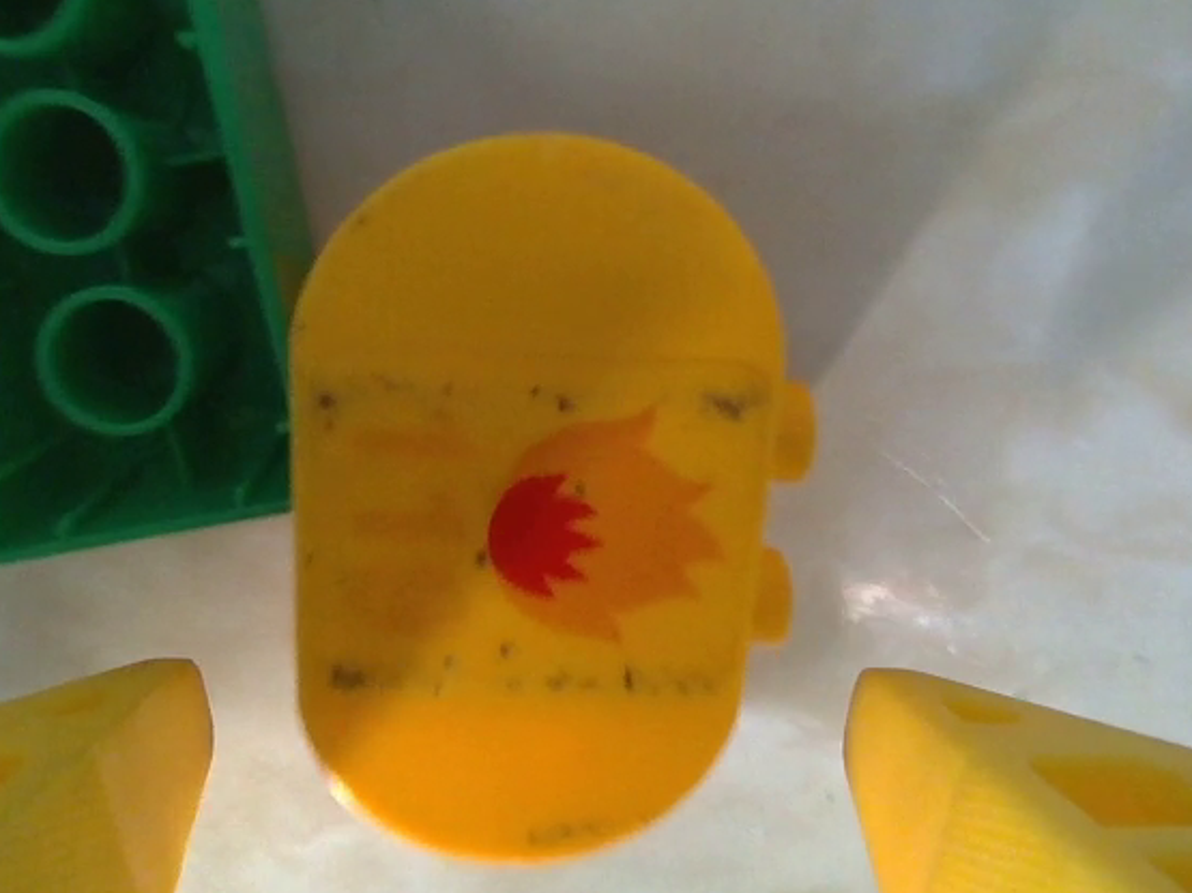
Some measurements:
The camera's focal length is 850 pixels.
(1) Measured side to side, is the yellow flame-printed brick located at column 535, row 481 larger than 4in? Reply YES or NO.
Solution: NO
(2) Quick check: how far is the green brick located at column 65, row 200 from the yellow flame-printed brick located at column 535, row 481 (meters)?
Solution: 0.048m
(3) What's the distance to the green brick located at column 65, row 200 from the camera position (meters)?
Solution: 0.073m
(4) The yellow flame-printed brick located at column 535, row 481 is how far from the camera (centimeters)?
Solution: 6.6cm
